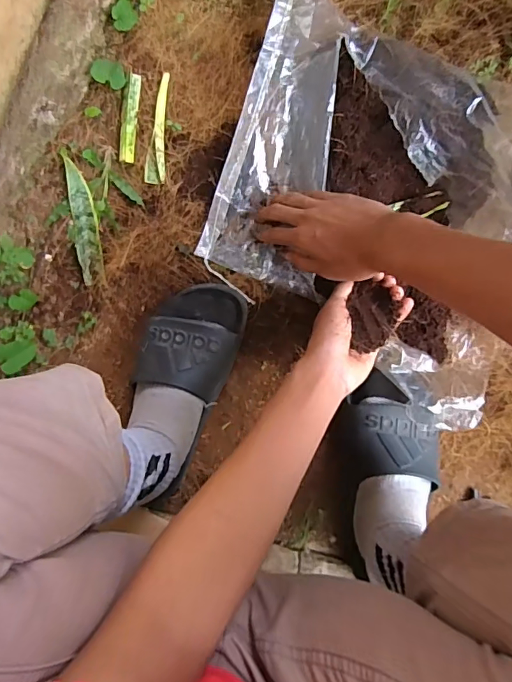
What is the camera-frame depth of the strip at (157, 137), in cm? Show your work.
Opposite edges: (162, 74), (157, 185)
Physical span across the line of sight: about 13.8 cm
Apparent span = sqrt((162 - 157)^2 + (185 - 74)^2) = 111 px
Focal length: about 460 px
Distance = focal length * physical span / apparent span = 460 * 13.8 / 111 = 57.2 cm
